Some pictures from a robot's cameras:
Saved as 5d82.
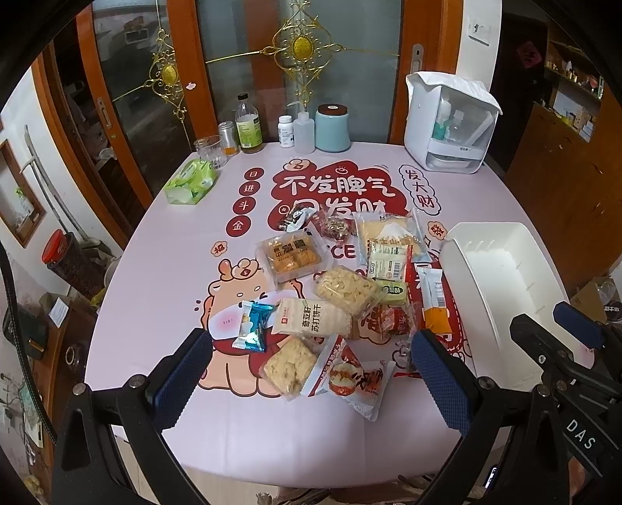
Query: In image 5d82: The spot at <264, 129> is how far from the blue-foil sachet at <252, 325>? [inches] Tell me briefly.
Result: approx 26.6 inches
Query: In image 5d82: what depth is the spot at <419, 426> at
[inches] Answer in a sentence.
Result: It's about 10.3 inches away.
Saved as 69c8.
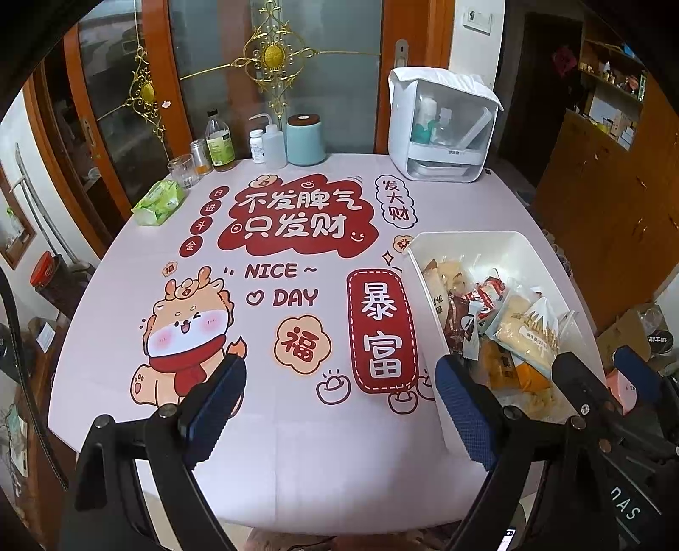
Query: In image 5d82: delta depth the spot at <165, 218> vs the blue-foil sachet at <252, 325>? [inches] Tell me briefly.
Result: 7.4 inches.
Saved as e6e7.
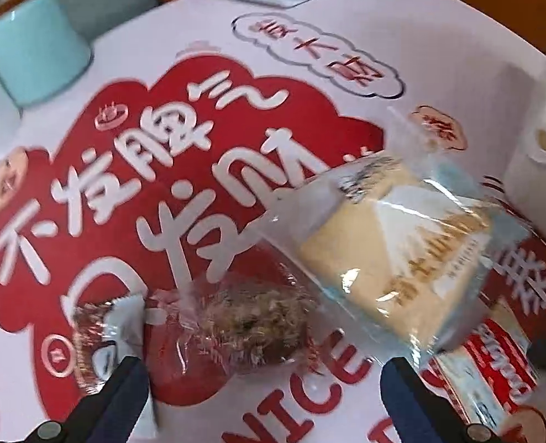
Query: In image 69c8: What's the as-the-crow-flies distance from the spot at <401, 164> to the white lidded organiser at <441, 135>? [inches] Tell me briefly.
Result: approx 5.3 inches
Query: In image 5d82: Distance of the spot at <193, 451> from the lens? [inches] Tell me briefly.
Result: Roughly 9.5 inches from the viewpoint.
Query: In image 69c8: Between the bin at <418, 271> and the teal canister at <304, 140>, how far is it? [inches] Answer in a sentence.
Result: They're about 20.0 inches apart.
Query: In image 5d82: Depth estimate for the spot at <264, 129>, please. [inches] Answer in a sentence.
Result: That's 28.4 inches.
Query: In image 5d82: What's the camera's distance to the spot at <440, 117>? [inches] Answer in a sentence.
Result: I'd estimate 19.9 inches.
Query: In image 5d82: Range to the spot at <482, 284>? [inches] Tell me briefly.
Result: Roughly 15.4 inches from the viewpoint.
